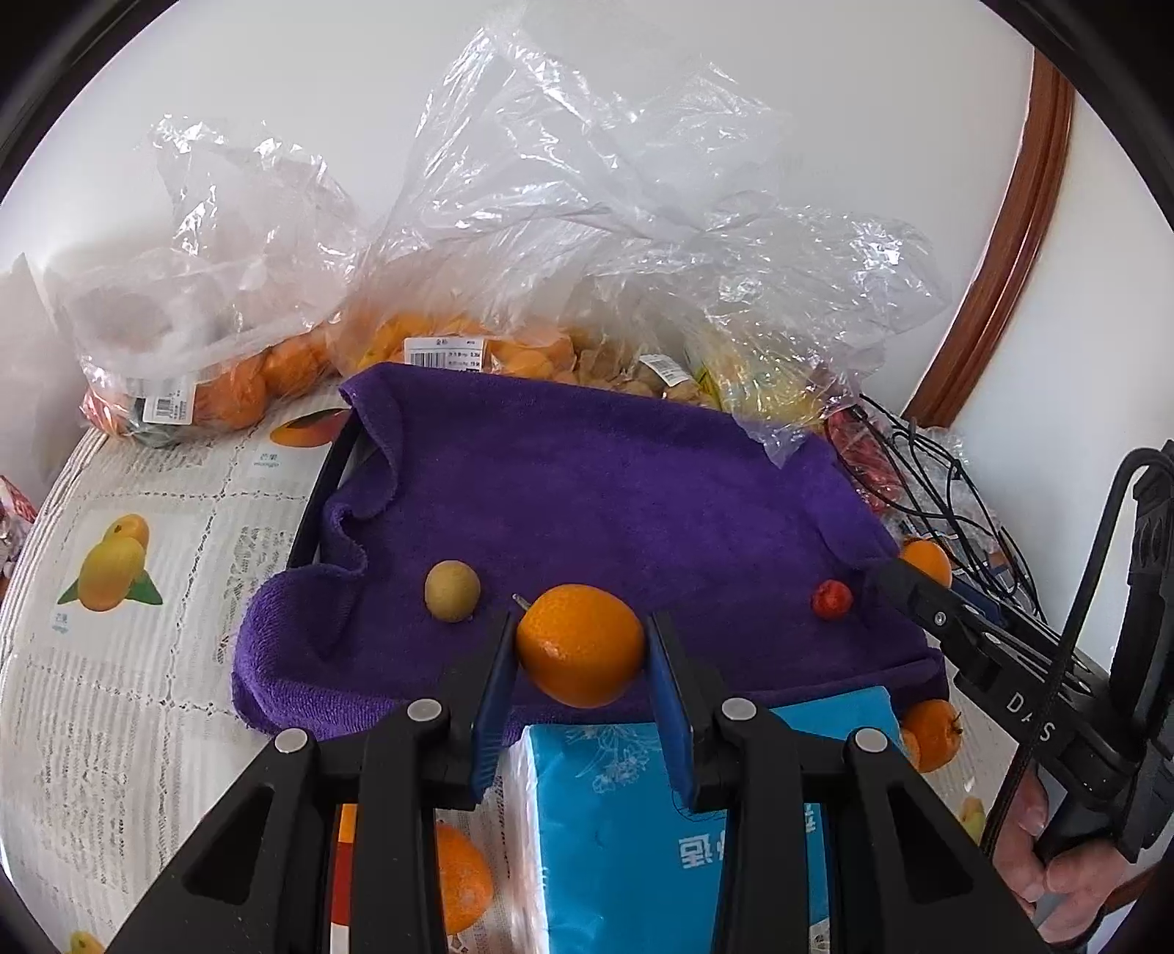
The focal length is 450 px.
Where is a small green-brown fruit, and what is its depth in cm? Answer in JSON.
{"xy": [453, 591], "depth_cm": 17.6}
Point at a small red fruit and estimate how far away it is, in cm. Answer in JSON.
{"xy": [831, 599], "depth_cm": 22.8}
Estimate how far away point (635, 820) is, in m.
0.099
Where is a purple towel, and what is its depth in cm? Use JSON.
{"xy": [588, 500], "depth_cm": 26.0}
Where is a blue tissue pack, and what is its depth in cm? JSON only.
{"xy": [661, 823], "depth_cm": 9.9}
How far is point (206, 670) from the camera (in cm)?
13.6
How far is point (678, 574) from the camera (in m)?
0.237
